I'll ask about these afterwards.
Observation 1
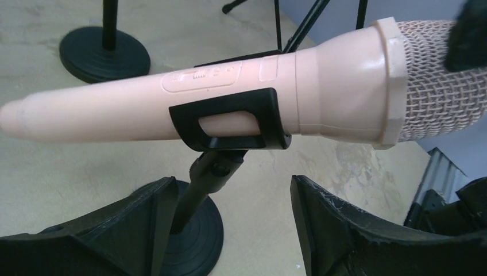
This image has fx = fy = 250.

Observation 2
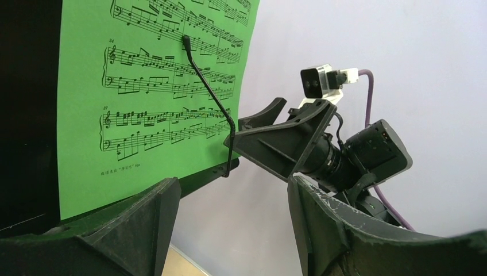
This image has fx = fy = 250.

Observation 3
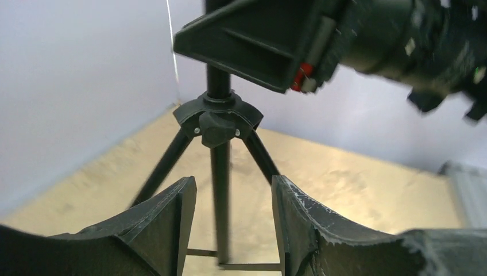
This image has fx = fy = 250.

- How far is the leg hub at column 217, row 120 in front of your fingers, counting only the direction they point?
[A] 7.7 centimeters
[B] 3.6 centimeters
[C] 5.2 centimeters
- C
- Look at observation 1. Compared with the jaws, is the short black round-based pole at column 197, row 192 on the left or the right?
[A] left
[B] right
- A
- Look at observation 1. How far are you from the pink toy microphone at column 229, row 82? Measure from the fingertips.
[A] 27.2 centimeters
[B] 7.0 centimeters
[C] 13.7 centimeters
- B
